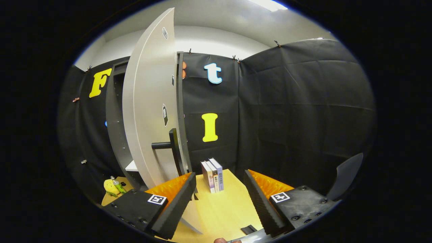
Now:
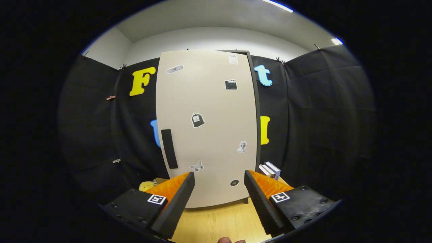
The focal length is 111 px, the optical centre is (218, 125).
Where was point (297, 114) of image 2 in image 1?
[247, 111]
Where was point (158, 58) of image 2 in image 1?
[119, 59]
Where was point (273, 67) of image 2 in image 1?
[226, 65]
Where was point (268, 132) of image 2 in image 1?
[216, 129]
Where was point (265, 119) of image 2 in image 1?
[212, 116]
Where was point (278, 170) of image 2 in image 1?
[219, 167]
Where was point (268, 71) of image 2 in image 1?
[219, 69]
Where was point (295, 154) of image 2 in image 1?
[248, 150]
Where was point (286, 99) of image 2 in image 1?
[236, 97]
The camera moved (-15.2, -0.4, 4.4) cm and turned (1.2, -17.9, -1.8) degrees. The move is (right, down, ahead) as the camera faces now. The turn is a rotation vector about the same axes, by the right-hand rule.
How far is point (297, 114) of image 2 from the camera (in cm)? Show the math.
Same point in image 1: (247, 111)
Lens distortion: too large to triangulate
Depth by eye ≈ 78.9 cm
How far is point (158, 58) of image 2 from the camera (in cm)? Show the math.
Same point in image 1: (119, 59)
Lens distortion: too large to triangulate
Depth by eye ≈ 77.2 cm
